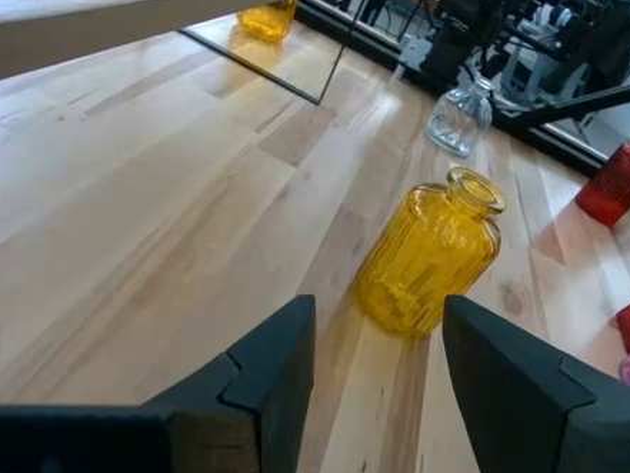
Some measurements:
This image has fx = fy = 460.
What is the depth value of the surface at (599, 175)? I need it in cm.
The camera is 55.2 cm from the surface at (599, 175).

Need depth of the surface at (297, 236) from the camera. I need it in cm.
Its depth is about 31.1 cm.

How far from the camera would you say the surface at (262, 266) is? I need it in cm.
27.8 cm.

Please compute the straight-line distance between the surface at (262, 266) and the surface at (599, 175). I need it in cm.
About 48.2 cm apart.

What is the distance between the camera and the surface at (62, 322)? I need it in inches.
Looks like 8.2 in.

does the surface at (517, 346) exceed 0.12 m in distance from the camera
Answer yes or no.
no

